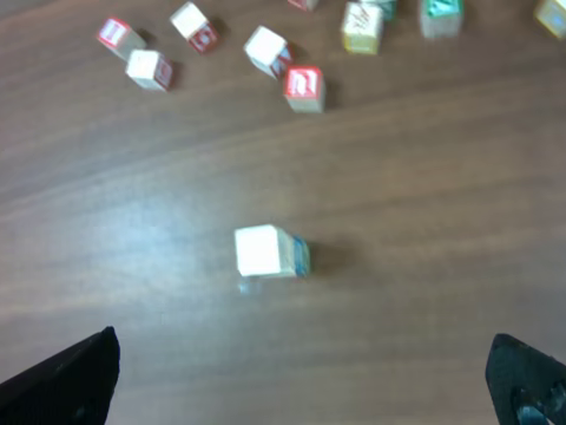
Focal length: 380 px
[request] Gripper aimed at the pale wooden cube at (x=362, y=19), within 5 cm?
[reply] no
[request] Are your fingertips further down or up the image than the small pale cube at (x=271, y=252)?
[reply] The fingertips are further down in the image.
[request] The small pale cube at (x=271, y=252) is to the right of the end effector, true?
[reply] no
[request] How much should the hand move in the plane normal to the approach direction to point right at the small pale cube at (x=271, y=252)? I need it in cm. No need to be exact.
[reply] Move the gripper 2 cm left and 7 cm down.
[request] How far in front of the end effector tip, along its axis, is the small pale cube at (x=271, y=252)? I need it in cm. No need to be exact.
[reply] 16 cm or so.
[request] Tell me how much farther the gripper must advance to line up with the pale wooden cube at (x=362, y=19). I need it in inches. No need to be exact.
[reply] 13 in from the fingertips.
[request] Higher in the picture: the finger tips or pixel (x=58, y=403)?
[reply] The finger tips are higher in the picture.
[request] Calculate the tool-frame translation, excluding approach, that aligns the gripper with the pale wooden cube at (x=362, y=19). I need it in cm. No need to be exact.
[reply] Shift 5 cm right and 9 cm up.
